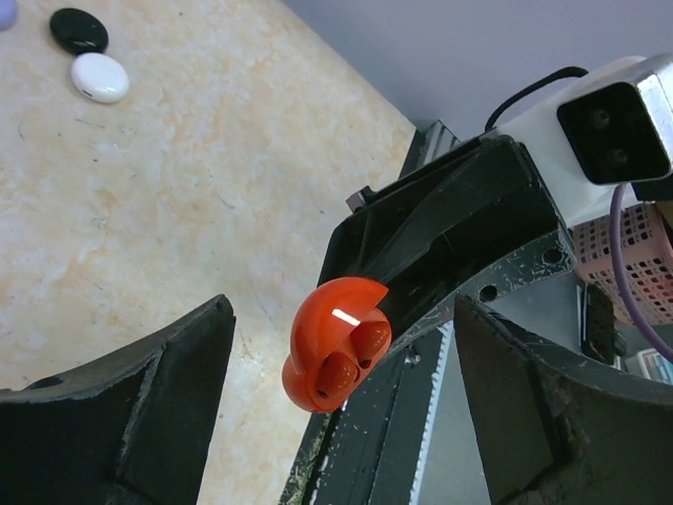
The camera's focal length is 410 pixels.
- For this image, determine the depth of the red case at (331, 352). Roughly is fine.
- about 0.14 meters
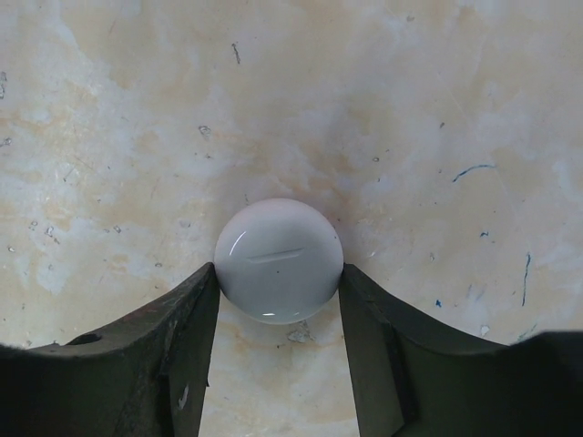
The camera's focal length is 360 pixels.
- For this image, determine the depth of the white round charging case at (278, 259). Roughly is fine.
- about 0.13 meters
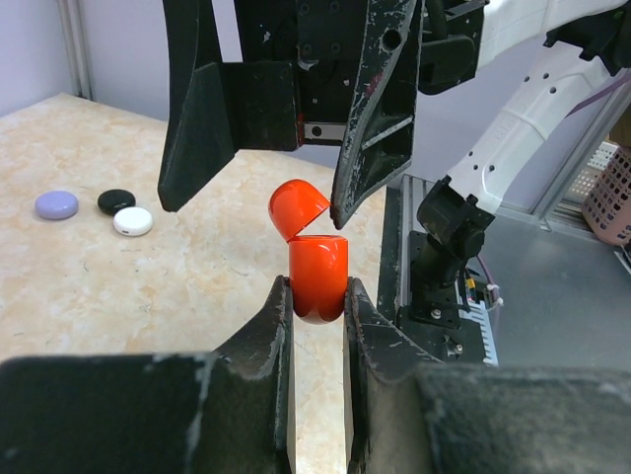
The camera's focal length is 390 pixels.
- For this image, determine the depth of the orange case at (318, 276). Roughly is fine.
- about 0.12 meters
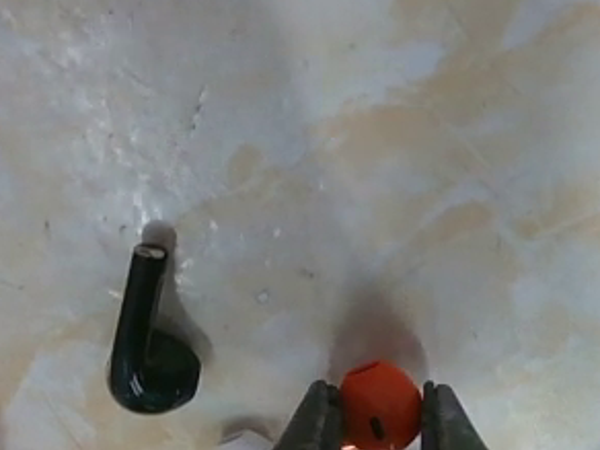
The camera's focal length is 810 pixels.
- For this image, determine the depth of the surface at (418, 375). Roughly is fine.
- about 0.15 meters
